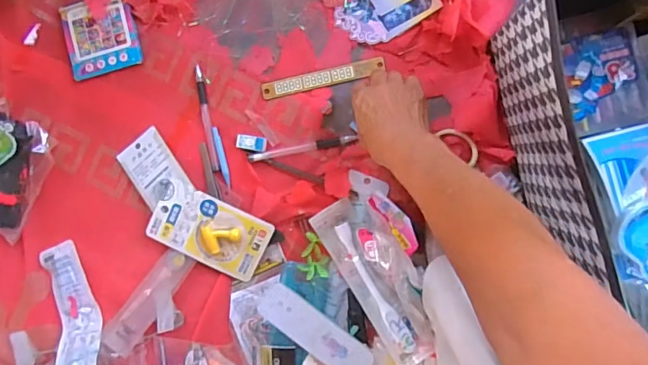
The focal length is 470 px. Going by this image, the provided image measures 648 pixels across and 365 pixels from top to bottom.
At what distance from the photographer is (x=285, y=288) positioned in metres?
0.541

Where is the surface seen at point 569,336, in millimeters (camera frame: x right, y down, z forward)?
(112, 70, 229)

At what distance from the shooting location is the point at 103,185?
1.930 ft

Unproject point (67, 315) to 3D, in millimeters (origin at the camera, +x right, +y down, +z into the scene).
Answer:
(-328, 168, 598)

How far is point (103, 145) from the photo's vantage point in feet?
1.928

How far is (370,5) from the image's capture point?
1.772 feet

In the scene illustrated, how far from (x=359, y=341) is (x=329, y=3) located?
0.392 meters

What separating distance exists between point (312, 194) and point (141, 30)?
29.9 centimetres

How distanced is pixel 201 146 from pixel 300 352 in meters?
0.268

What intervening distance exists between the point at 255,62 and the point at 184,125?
119 millimetres

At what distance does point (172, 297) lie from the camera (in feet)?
1.906

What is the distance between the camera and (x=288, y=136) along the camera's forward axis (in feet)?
1.854

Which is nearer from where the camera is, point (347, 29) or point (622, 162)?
point (622, 162)

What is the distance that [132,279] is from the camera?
594 mm

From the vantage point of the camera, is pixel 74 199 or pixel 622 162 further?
pixel 74 199

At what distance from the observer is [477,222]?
0.303m

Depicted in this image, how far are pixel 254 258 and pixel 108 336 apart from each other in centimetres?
20.3

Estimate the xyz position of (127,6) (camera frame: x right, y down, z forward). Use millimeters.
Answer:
(-248, -221, 566)

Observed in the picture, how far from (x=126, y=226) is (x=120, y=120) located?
0.134m

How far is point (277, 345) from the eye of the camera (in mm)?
570
